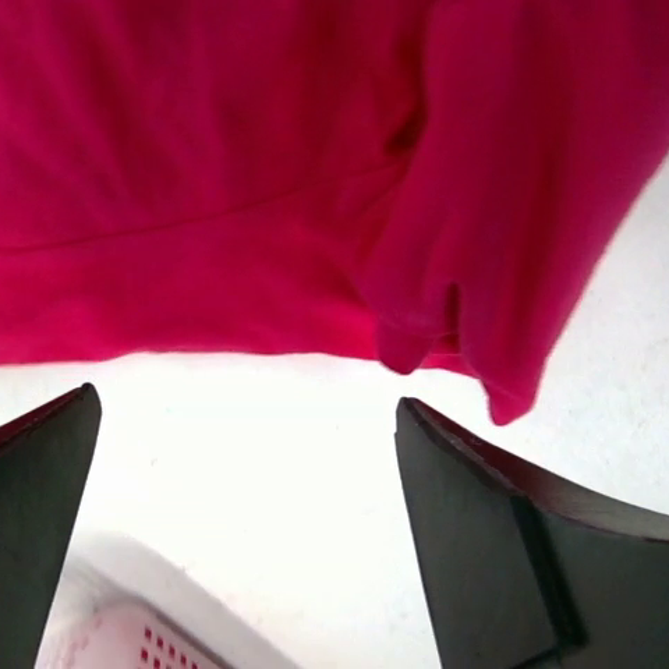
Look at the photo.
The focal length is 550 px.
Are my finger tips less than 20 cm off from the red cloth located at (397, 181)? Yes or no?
yes
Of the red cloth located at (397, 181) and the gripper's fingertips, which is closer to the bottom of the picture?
the gripper's fingertips
